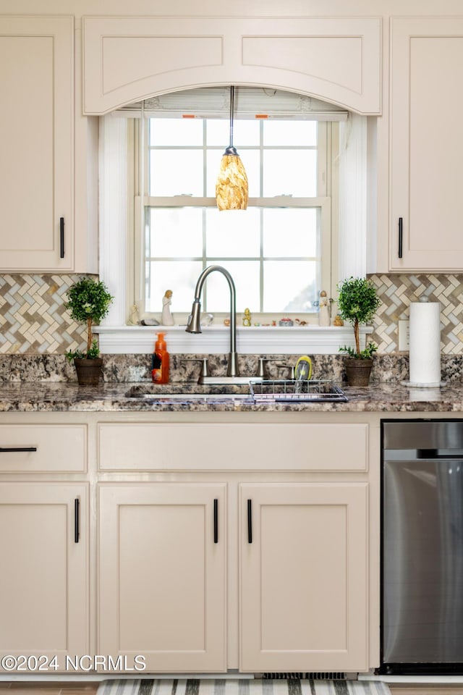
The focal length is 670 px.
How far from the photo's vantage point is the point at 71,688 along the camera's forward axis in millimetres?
2289

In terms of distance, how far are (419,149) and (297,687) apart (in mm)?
1982

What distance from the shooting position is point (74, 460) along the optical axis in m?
2.24

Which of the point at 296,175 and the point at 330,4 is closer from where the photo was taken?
the point at 330,4

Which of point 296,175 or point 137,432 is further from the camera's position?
point 296,175

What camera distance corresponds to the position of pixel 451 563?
2.24 metres

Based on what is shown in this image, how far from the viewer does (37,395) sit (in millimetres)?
2379

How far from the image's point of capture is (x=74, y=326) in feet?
9.48

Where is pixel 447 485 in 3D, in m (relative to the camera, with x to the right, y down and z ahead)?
(0.72, 0.46, 2.22)

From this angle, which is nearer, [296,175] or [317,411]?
[317,411]

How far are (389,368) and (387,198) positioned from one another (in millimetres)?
735

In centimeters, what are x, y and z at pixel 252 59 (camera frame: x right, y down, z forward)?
(8, -109, 254)

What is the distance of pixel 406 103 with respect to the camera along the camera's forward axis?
2545mm

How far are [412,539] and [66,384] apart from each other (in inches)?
58.1

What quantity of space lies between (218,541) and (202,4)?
1.97m

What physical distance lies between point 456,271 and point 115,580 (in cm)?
168

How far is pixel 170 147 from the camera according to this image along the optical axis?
302 centimetres

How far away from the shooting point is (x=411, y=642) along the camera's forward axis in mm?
2260

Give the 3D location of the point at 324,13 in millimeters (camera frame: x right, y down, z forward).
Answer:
(352, -1264, 2541)

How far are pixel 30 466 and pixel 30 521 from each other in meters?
0.18

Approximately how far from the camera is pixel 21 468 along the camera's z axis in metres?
2.25
